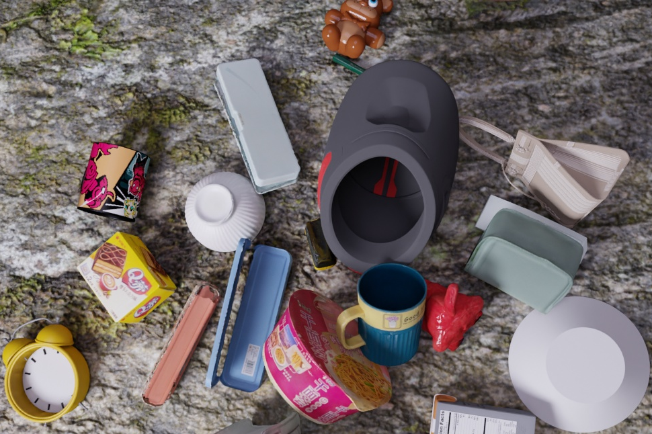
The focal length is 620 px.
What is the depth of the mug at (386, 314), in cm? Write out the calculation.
Edge pixels: (387, 263), (387, 366)
True size ≈ 12.8 cm
Size in pixels = 366 − 263 = 103 px
Distance = focal length × true size ÷ size in pixels = 620 × 12.8 ÷ 103 = 77.0 cm
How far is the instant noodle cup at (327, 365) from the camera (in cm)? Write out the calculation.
Edge pixels: (293, 293), (379, 407)
True size ≈ 18.2 cm
Size in pixels = √((379 − 293)² + (407 − 293)²) = 143 px
Distance = focal length × true size ÷ size in pixels = 620 × 18.2 ÷ 143 = 78.9 cm
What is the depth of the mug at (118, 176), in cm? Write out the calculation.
Edge pixels: (122, 146), (105, 216)
True size ≈ 10.6 cm
Size in pixels = √((122 − 105)² + (216 − 146)²) = 72 px
Distance = focal length × true size ÷ size in pixels = 620 × 10.6 ÷ 72 = 91.3 cm
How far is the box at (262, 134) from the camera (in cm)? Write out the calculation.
Edge pixels: (230, 61), (280, 188)
True size ≈ 19.6 cm
Size in pixels = √((280 − 230)² + (188 − 61)²) = 136 px
Distance = focal length × true size ÷ size in pixels = 620 × 19.6 ÷ 136 = 89.4 cm
